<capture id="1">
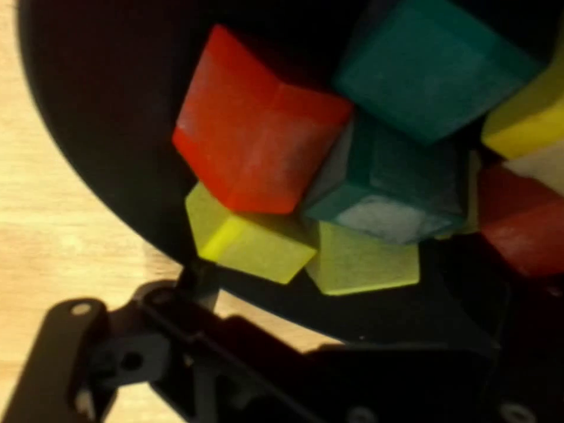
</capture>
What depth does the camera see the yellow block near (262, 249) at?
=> 13.1 centimeters
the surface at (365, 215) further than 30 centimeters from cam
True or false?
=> False
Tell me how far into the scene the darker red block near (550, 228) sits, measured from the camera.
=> 11.7 centimeters
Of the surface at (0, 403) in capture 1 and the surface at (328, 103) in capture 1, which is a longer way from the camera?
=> The surface at (0, 403) in capture 1
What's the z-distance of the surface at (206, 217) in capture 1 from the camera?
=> 13.1 centimeters
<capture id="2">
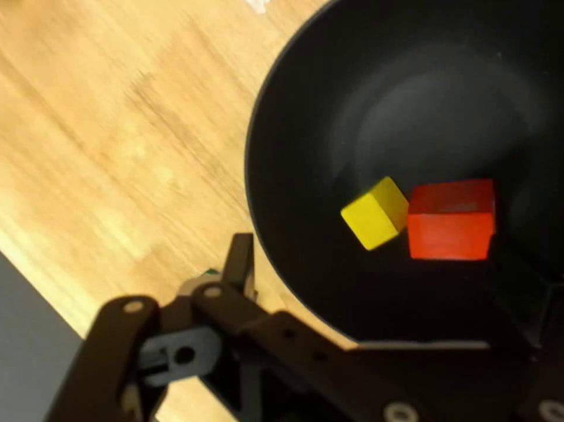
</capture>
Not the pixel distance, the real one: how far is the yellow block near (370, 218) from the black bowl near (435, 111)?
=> 6.6 centimeters
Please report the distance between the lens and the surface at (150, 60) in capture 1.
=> 12.2 centimeters
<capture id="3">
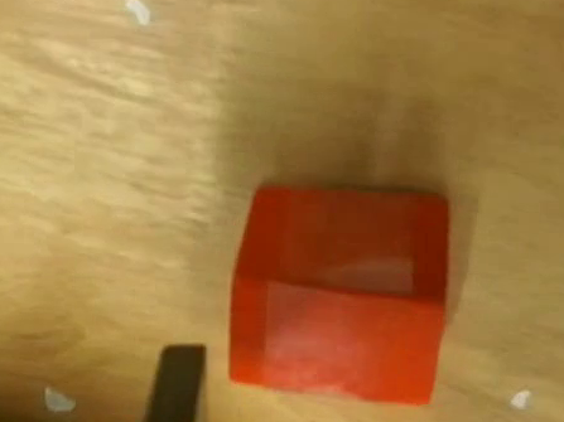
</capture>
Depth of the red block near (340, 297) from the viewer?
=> 16.7 centimeters
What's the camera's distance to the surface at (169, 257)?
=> 20.7 centimeters
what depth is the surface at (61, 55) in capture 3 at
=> 19.1 centimeters
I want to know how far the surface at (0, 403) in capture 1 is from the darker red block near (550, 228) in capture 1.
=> 25.9 centimeters
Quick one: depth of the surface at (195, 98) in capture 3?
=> 19.2 centimeters
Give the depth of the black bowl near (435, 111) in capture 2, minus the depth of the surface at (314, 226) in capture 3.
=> 4.2 centimeters
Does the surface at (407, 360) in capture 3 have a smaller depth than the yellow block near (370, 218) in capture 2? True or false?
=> True
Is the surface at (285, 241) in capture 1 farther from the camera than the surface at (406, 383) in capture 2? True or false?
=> True
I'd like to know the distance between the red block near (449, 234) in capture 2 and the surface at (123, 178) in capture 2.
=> 22.1 centimeters
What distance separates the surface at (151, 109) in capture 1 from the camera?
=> 13.0 centimeters
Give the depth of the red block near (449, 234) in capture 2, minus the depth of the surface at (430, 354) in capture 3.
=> 3.6 centimeters
